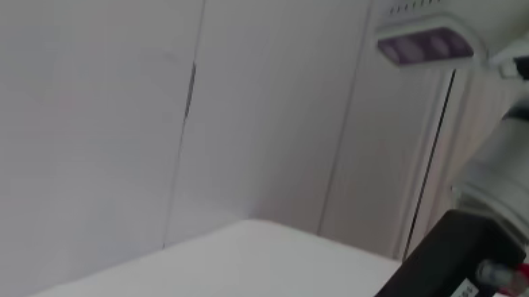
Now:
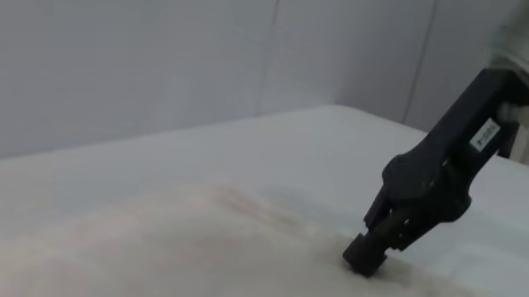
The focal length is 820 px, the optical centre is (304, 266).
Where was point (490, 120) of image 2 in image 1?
[467, 281]
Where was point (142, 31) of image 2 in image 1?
[16, 156]
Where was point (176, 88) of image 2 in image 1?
[62, 216]
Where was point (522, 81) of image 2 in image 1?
[506, 233]
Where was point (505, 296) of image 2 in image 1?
out of view
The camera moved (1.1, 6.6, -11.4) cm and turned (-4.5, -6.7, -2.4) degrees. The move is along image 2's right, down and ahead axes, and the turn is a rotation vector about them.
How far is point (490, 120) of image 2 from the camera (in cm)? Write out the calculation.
Same point in image 1: (467, 281)
Lens distortion: small
Without the rotation = (467, 281) rotated by (4.5, 6.7, 2.4) degrees = (570, 225)
Disparity in y = 225 − 120 = 105 px
Pixels from centre = 225 − 266 = -41 px
Depth = (focal length × move down − pixels from centre × move ahead) ÷ disparity = (820 × 6.6 − (-41) × (-11.4)) ÷ 105 = (5412 − 467.4) ÷ 105 = 4944.6 ÷ 105 = 47.1 cm
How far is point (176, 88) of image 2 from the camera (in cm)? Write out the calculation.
Same point in image 1: (62, 216)
Lens distortion: small
Without the rotation = (62, 216) rotated by (4.5, 6.7, 2.4) degrees = (165, 145)
Disparity in y = 145 − 88 = 57 px
Pixels from centre = 145 − 266 = -121 px
Depth = (focal length × move down − pixels from centre × move ahead) ÷ disparity = (820 × 6.6 − (-121) × (-11.4)) ÷ 57 = (5412 − 1379.4) ÷ 57 = 4032.6 ÷ 57 = 70.7 cm
